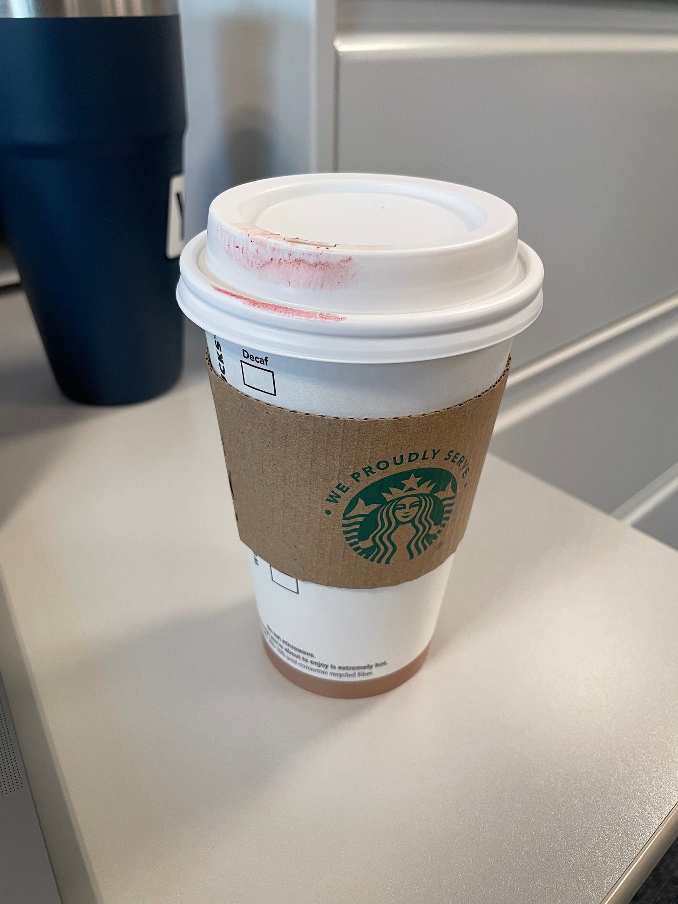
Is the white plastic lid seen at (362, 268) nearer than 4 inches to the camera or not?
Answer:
No
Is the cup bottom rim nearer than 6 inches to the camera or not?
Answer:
No
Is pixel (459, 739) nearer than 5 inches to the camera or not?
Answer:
No
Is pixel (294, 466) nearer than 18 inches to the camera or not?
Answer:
Yes
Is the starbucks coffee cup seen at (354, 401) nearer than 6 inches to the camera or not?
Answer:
No
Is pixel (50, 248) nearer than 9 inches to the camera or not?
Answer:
No
